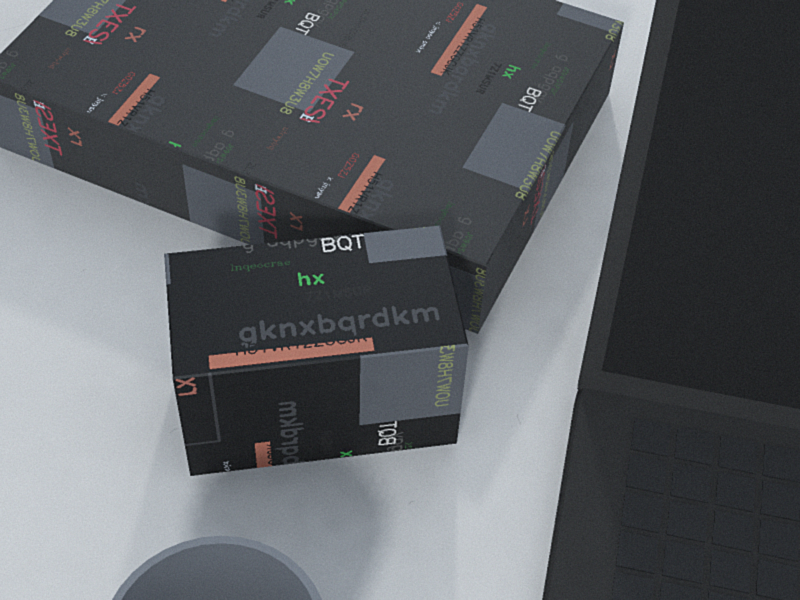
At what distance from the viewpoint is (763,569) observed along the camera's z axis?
544mm

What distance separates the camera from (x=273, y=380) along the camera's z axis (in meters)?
0.530

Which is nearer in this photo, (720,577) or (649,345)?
(720,577)

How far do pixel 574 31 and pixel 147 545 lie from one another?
33.7 cm

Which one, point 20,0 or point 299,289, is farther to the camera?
point 20,0

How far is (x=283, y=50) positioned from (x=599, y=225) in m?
0.182

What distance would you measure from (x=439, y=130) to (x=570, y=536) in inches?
8.12

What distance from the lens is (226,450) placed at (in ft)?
1.854

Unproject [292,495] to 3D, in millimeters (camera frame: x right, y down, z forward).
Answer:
(-46, 84, 573)

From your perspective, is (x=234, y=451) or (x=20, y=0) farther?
(x=20, y=0)

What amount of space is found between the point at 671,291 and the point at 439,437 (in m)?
0.119

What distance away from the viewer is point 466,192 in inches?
24.23

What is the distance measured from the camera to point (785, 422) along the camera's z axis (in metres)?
0.588

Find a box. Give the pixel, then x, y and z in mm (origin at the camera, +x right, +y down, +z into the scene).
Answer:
(315, 349), at (-34, 20, 529)

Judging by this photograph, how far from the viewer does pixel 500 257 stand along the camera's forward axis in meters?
0.612

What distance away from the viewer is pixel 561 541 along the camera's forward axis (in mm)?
550

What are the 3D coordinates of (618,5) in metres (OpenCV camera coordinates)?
(0.128, -0.173, 0.781)

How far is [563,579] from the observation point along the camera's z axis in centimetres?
54.0
